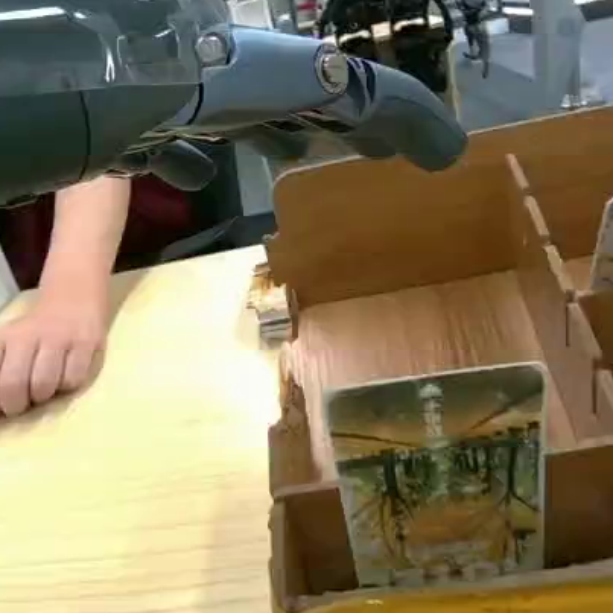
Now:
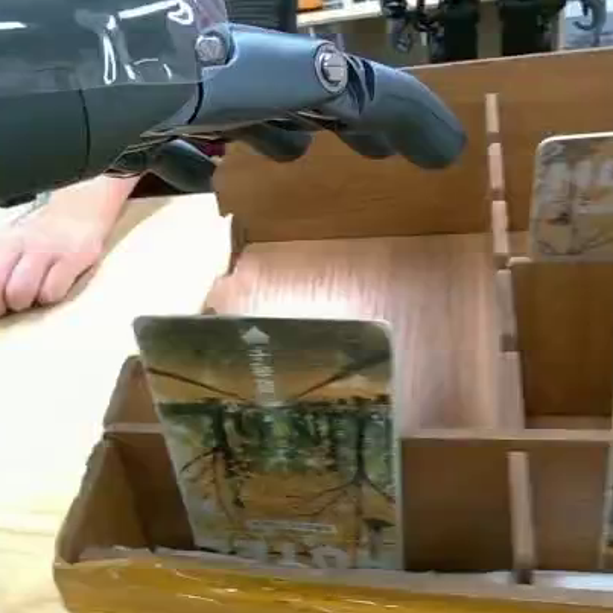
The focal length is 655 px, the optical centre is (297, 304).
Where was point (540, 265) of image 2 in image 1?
[600, 295]
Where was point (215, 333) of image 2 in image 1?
[395, 394]
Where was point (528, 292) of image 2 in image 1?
[595, 319]
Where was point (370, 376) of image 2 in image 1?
[523, 408]
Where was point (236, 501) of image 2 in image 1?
[399, 536]
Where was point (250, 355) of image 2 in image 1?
[424, 407]
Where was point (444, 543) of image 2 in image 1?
[577, 539]
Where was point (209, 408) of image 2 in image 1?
[383, 458]
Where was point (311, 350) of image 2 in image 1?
[474, 395]
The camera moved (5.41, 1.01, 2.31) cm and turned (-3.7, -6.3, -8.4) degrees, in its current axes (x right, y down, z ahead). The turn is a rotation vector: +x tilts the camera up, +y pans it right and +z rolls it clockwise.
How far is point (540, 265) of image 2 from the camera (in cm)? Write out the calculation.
Same point in image 1: (600, 295)
Lens distortion: small
With the camera's turn undone = (600, 295) rotated by (3.7, 6.3, 8.4) degrees = (694, 304)
Shift in x = 694 - 540 = 154 px
Pixels from centre = 694 - 297 = 397 px
Depth = (focal length · move right - pixels from centre · move ahead) / shift = (655 · 5.41 - 397 · 2.31) / 154 = (3543.55 - 917.07) / 154 = 2626.48 / 154 = 17.1 cm
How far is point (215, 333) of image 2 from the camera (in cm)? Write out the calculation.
Same point in image 1: (395, 394)
Lens distortion: small
With the camera's turn undone = (395, 394) rotated by (3.7, 6.3, 8.4) degrees = (457, 372)
Shift in x = 457 - 215 = 242 px
Pixels from centre = 457 - 297 = 160 px
Depth = (focal length · move right - pixels from centre · move ahead) / shift = (655 · 5.41 - 160 · 2.31) / 242 = (3543.55 - 369.6) / 242 = 3173.95 / 242 = 13.1 cm
